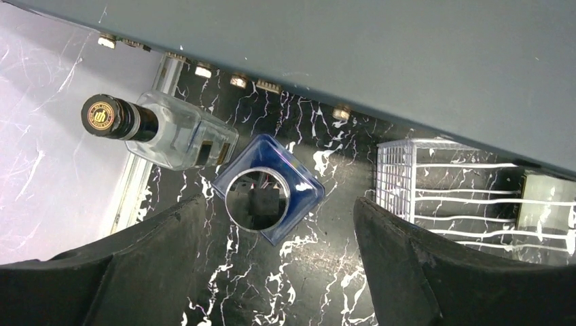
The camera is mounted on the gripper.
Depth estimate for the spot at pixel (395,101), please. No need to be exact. 0.16m
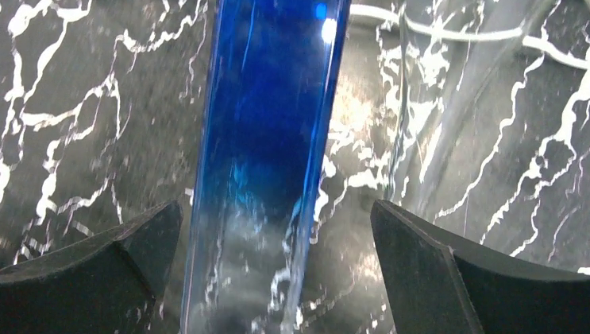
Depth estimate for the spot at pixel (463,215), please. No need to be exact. 0.23m
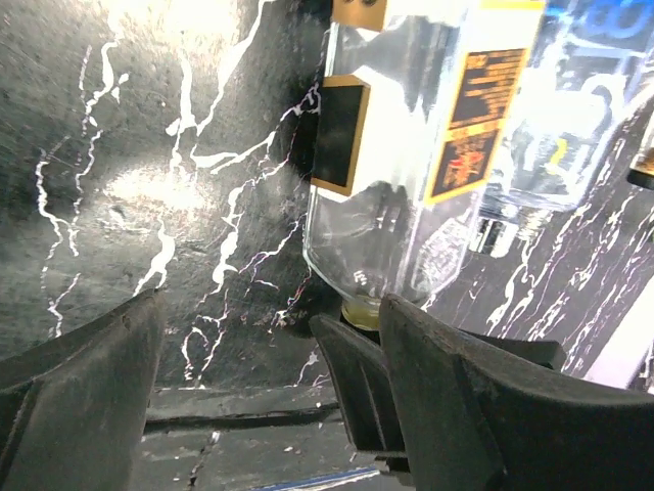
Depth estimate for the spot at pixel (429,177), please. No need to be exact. 0.17m
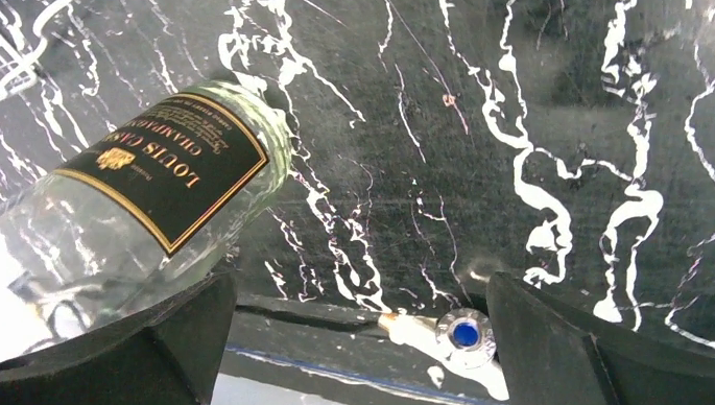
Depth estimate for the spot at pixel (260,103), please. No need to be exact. 0.25m
